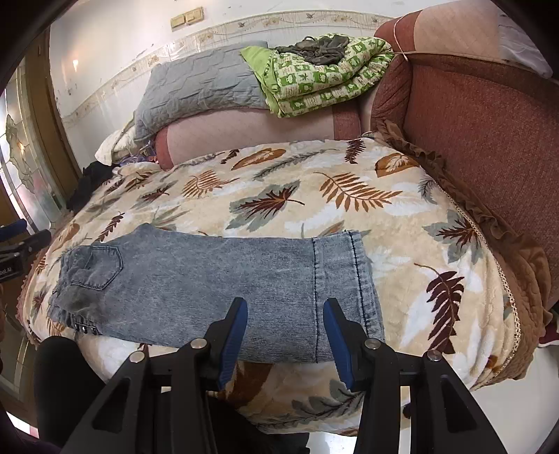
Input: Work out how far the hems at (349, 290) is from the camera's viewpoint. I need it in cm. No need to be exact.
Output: 23 centimeters
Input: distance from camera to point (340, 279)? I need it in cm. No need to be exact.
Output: 24 centimeters
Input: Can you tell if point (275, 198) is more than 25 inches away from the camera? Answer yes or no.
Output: no
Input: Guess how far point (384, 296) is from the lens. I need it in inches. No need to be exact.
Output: 9 inches
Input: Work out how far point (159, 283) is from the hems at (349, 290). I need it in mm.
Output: 263 millimeters
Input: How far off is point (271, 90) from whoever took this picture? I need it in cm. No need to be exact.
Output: 52 centimeters
